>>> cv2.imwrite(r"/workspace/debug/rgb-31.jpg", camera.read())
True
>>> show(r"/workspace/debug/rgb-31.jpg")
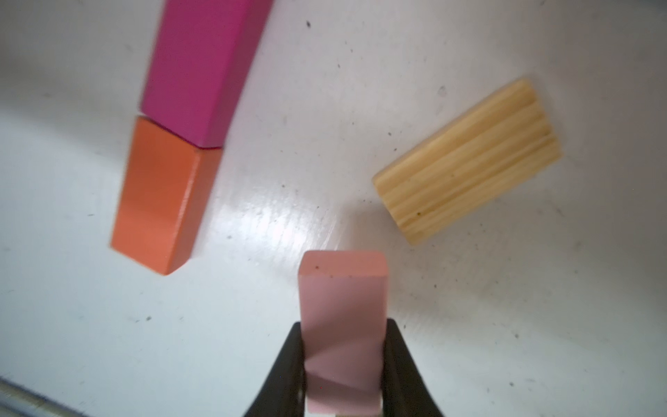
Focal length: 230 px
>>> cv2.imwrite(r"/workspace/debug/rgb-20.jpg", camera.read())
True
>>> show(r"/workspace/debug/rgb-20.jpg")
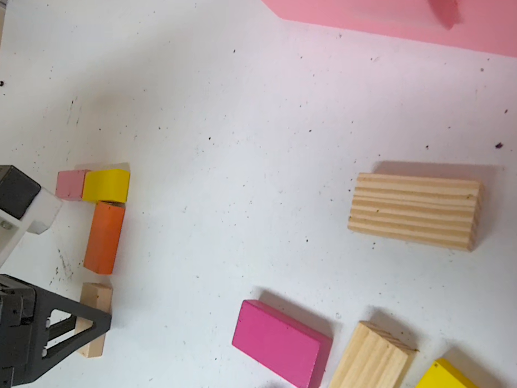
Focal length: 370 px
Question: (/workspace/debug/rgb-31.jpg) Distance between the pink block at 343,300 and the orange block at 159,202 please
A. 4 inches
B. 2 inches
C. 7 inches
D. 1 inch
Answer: A

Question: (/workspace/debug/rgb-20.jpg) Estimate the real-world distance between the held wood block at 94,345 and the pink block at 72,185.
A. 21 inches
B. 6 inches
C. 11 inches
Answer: B

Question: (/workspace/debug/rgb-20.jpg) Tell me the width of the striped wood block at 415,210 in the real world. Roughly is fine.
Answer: 1 inch

